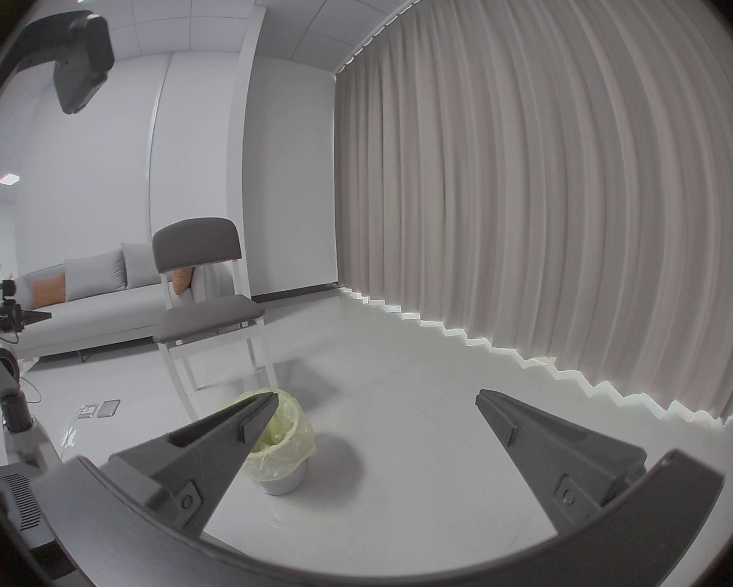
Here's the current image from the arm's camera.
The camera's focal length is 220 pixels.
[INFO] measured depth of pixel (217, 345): 0.63 meters
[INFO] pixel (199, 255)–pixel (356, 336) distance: 1.06 meters
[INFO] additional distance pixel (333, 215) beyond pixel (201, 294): 1.28 meters
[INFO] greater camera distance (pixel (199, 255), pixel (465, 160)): pixel (465, 160)
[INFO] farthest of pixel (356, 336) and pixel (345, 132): pixel (345, 132)
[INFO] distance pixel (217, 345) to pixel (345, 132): 2.50 meters
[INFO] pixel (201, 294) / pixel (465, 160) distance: 1.96 meters
